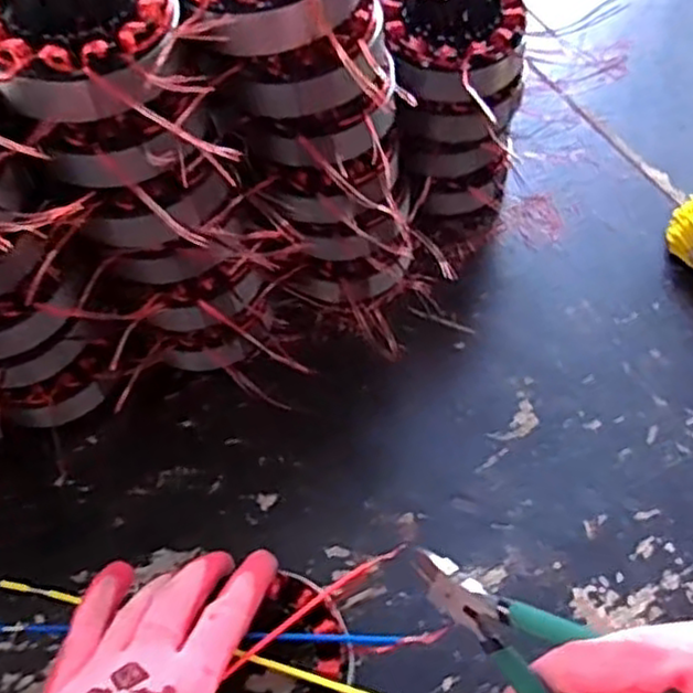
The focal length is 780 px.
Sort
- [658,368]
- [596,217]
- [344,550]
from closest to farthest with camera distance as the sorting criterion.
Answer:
[344,550], [658,368], [596,217]

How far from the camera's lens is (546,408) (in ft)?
1.543

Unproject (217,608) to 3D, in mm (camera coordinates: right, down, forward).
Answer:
(-57, 118, 348)

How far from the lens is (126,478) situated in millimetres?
461

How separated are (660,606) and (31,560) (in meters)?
0.338

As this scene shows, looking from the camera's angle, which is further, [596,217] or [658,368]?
[596,217]

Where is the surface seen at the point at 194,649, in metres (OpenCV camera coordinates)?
(-0.063, 0.127, 0.325)

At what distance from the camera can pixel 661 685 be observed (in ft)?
0.944

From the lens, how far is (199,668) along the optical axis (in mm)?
320

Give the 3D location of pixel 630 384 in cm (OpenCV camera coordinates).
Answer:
(17.6, 2.4, 47.7)

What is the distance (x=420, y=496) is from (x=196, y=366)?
0.160 meters

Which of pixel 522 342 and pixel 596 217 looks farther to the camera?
pixel 596 217

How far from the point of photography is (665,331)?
49.5cm

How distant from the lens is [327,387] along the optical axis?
1.596 ft

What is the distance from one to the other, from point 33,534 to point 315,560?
0.521ft

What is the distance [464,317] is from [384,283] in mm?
59

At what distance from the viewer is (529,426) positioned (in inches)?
18.29

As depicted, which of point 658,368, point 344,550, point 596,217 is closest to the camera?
point 344,550

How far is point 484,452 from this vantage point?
1.501 ft

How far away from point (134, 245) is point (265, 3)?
0.436ft

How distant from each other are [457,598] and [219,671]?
113mm

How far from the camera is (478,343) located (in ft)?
1.643
